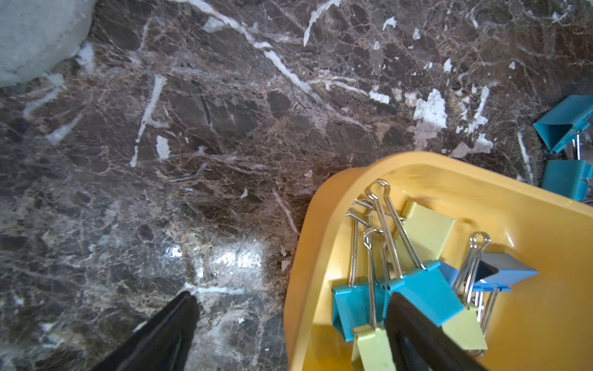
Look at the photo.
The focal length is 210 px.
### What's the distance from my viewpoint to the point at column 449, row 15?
around 0.166 meters

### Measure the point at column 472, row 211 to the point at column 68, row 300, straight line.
around 0.312 meters

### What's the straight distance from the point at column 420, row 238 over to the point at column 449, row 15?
around 0.168 meters

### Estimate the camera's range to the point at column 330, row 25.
around 0.146 meters

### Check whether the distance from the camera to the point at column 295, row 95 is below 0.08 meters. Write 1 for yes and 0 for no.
0

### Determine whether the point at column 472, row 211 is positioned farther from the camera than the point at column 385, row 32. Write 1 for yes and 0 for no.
1

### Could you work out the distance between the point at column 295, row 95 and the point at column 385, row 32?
around 0.084 meters

